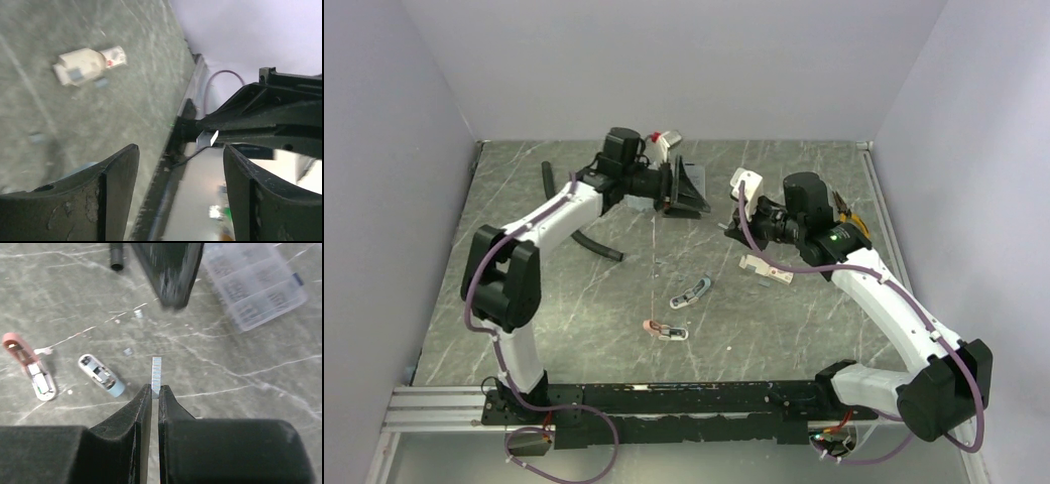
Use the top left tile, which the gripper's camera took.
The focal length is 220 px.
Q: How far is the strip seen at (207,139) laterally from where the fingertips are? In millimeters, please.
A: 21 right
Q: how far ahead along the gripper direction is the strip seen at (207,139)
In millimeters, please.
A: 31
